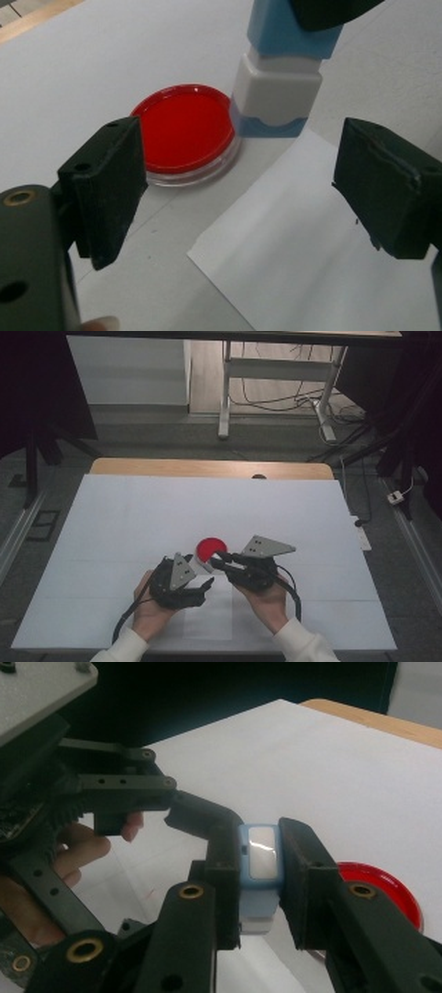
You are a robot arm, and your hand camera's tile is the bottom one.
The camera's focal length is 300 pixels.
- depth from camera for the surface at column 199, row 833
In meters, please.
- I'd estimate 0.168 meters.
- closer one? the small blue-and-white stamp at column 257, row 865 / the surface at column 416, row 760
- The small blue-and-white stamp at column 257, row 865, I think.
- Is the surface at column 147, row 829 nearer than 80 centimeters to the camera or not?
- yes
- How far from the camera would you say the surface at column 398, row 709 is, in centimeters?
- 146.0 centimeters.
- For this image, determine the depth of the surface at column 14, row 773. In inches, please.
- It's 4.1 inches away.
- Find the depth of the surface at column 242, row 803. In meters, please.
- I'd estimate 0.328 meters.
